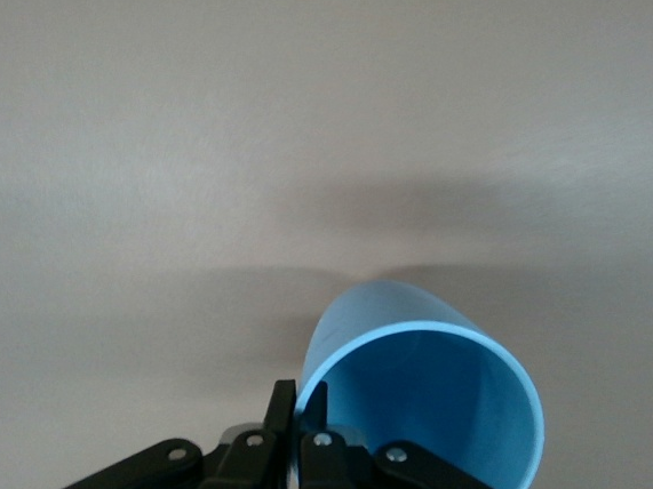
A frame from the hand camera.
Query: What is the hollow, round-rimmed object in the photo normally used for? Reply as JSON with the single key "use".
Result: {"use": "holding drinks"}
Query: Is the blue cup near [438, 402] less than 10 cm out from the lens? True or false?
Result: False
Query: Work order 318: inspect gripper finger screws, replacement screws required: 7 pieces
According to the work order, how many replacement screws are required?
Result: 7 pieces
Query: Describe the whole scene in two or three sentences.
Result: A black gripper with visible screws reaches in from the bottom of the view and has its fingers at the rim of a blue cup. The cup's open end faces the camera. Behind it is a plain, greyish surface with soft shadows and nothing else on it.
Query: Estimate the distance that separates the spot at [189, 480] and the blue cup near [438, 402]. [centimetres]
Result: I'd say 11.5 cm.
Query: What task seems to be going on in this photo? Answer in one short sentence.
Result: A gripper is grasping a cup by its rim.
